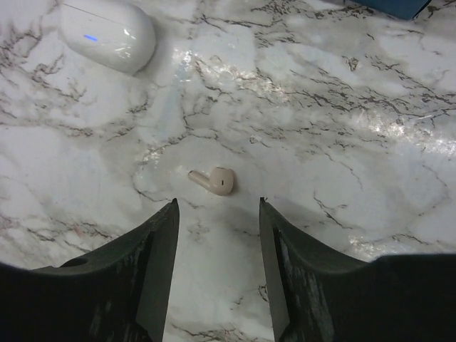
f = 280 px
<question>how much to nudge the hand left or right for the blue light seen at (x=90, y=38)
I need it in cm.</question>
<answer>Left: 7.9 centimeters.</answer>
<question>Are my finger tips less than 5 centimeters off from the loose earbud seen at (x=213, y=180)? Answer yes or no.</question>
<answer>Yes.</answer>
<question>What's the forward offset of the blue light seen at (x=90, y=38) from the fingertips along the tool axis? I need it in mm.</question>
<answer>92 millimeters.</answer>
